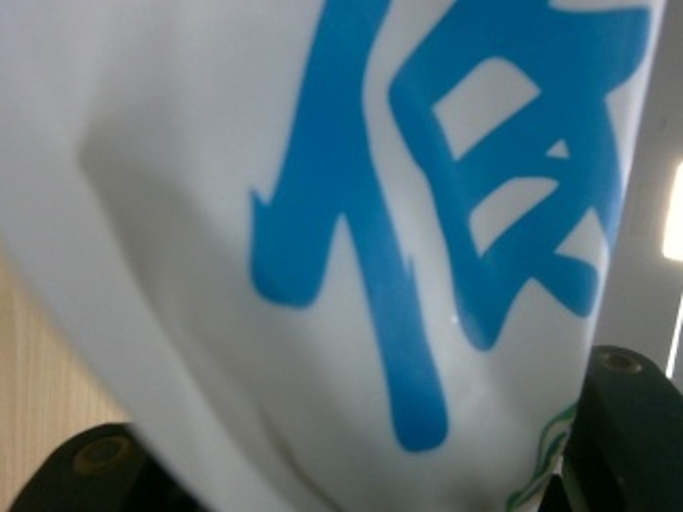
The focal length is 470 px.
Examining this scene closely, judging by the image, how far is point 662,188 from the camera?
1720 mm

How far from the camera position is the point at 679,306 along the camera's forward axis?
5.708ft

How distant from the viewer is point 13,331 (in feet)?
0.596

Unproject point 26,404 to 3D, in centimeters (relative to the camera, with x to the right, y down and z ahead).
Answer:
(-12.4, 5.9, 19.3)

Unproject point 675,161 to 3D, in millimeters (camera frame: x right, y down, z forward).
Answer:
(1300, -370, 1693)

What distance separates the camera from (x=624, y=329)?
1.788m

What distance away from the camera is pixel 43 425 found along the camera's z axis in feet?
0.666

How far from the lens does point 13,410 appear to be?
0.612ft

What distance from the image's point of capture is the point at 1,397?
0.180 m

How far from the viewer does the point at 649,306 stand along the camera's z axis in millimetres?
1764

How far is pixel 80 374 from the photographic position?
0.223 meters
